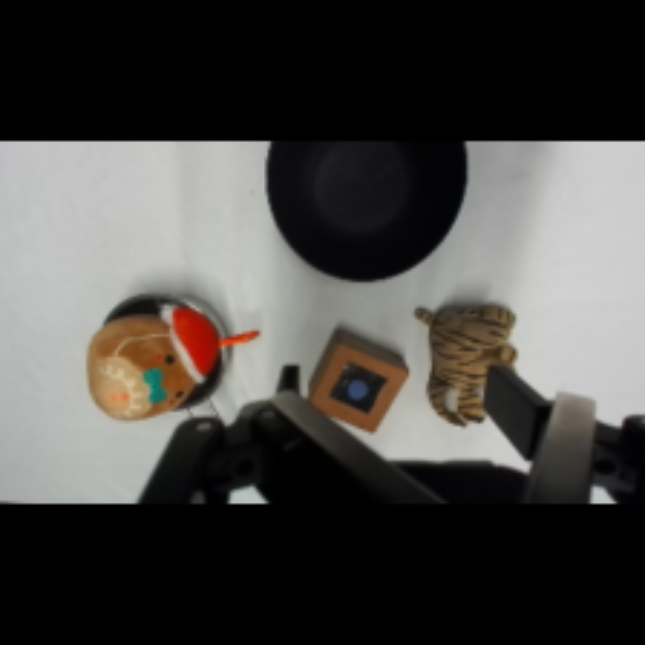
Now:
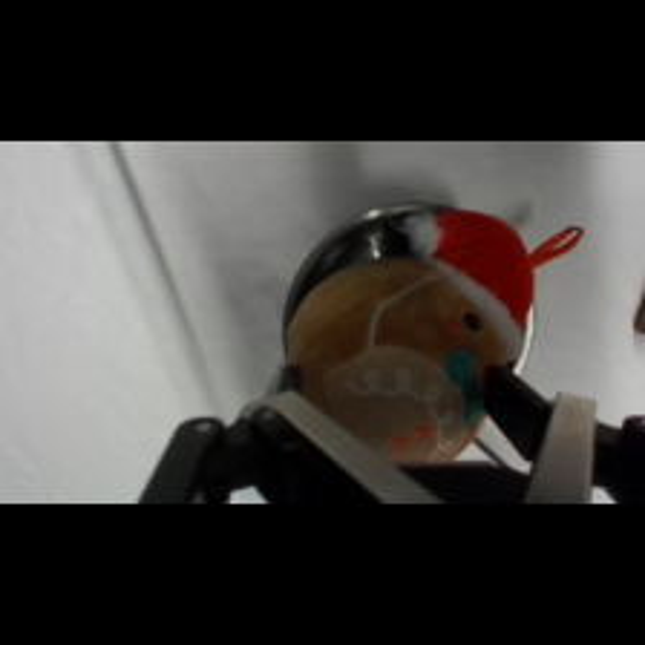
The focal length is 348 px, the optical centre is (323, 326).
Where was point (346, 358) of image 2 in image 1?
[100, 356]
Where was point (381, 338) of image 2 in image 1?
[121, 353]
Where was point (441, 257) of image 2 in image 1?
[172, 327]
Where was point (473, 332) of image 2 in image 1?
[167, 364]
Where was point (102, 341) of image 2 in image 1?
[10, 299]
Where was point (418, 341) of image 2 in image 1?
[133, 359]
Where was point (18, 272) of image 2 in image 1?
out of view
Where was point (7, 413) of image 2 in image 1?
out of view
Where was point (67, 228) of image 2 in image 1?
[9, 234]
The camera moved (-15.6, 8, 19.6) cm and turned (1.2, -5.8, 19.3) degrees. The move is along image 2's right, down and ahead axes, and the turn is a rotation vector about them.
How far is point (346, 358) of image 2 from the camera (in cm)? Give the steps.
Match in image 1: (100, 356)
Lens distortion: small
Corrected for the turn = (100, 356) rotated by (-1.2, 5.8, -19.3) degrees = (167, 424)
Shift in x = 167 − 346 = -179 px
Pixels from centre = 167 − 323 = -156 px
Depth = (focal length × move right − pixels from centre × move ahead) / shift = (348 × (-15.6) − (-156) × 19.6) / (-179) = (-5428.8 − (-3057.6)) / (-179) = -2371.2 / (-179) = 13.2 cm
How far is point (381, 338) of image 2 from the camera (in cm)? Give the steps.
Match in image 1: (121, 353)
Lens distortion: small
Corrected for the turn = (121, 353) rotated by (-1.2, 5.8, -19.3) degrees = (185, 415)
Shift in x = 185 − 381 = -196 px
Pixels from centre = 185 − 323 = -138 px
Depth = (focal length × move right − pixels from centre × move ahead) / shift = (348 × (-15.6) − (-138) × 19.6) / (-196) = (-5428.8 − (-2704.8)) / (-196) = -2724 / (-196) = 13.9 cm
